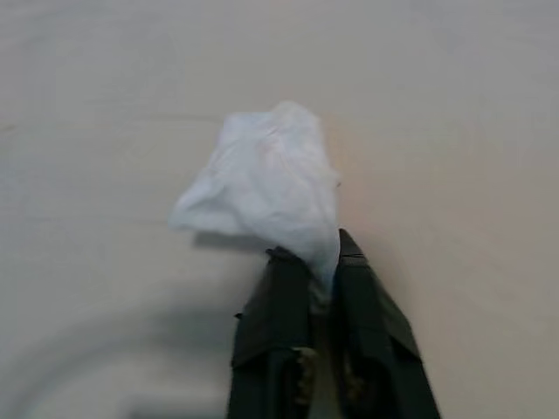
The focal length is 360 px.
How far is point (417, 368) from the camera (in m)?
0.062
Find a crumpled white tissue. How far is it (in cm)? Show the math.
Pixel: (263, 185)
Edge pixels: (257, 239), (313, 113)
Size in the image = √((313 - 257)² + (239 - 113)²) = 138 px
Real size ≈ 3.6 cm
Distance from the camera = focal length · real size / size in the image = 360 · 3.6 / 138 = 9.4 cm
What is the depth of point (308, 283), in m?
0.072
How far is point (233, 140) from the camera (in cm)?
9.1
